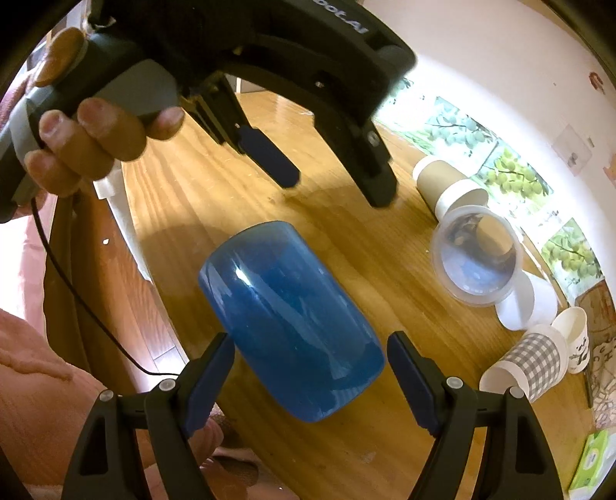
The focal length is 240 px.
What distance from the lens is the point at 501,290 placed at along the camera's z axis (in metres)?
0.16

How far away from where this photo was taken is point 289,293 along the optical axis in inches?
4.26

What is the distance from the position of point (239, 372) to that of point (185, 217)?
0.480 ft

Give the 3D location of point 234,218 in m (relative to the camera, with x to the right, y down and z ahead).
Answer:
(-0.070, -0.048, 0.201)

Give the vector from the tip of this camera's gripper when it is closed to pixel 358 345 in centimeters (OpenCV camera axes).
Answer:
(2.1, -0.2, -2.4)

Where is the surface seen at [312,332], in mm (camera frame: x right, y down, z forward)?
(0, 27, 102)

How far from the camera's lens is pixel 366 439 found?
129 millimetres

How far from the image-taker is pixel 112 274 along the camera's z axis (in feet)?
2.79

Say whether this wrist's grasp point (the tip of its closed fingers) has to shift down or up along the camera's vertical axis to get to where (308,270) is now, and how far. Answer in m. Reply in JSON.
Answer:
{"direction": "up", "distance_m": 0.037}

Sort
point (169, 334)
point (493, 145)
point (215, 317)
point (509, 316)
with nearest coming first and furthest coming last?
point (215, 317), point (509, 316), point (493, 145), point (169, 334)

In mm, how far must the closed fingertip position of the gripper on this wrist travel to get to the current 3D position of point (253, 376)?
52

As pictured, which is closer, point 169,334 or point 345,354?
point 345,354

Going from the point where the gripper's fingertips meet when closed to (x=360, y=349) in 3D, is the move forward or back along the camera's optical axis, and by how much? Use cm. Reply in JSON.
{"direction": "back", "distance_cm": 2.4}

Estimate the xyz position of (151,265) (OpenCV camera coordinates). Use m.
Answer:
(-0.133, -0.005, 0.164)

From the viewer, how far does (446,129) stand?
373 millimetres

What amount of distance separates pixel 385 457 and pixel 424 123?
56.9 centimetres

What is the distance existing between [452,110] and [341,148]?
1.543ft

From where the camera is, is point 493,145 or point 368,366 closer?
point 368,366

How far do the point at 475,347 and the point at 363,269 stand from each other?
13.4cm

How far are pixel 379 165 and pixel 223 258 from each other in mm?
86

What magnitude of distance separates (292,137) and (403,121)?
11.86 inches

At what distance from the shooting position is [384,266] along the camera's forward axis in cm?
20.3

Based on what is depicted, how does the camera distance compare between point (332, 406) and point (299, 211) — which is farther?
point (299, 211)

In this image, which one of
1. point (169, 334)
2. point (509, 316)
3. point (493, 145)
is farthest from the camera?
point (169, 334)

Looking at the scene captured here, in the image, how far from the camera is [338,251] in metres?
0.20

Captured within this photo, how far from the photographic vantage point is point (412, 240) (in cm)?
22.7

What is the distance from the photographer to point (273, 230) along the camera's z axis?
0.411 feet
